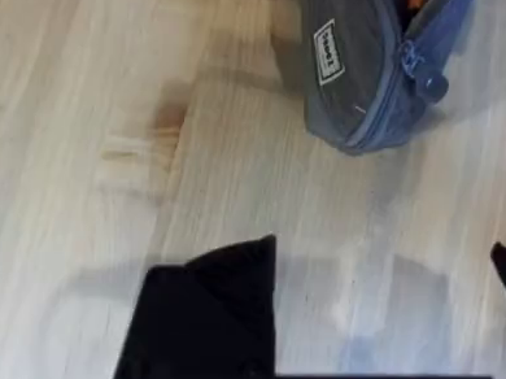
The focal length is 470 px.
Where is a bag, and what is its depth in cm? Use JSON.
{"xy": [374, 79], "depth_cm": 27.1}
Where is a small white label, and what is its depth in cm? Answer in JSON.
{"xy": [330, 64], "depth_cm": 30.1}
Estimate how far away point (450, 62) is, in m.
0.35
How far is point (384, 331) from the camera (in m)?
0.32
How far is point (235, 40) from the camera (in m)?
0.34
